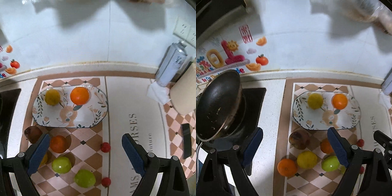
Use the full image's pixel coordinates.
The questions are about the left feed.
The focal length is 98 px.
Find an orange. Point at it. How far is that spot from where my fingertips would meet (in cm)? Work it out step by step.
Where the fingertips would meet: at (85, 134), depth ≈ 12.9 cm
Orange: at (79, 95), depth ≈ 31.1 cm
Forward = object depth - fingertip depth = 31.1 - 12.9 = 18.2 cm
Right of the fingertips ≈ -1.8 cm
Down from the fingertips ≈ -7.3 cm
Distance = √(forward² + right² + down²) = √(18.2² + (-1.8)² + (-7.3)²) = 19.7 cm
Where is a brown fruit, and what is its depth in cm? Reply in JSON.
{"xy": [32, 134], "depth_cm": 26.6}
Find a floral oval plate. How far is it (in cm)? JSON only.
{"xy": [86, 121], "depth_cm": 31.5}
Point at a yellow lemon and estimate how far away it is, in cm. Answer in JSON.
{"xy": [52, 96], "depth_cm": 32.1}
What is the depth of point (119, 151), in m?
0.275
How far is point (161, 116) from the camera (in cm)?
30.0
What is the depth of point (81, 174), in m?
0.221
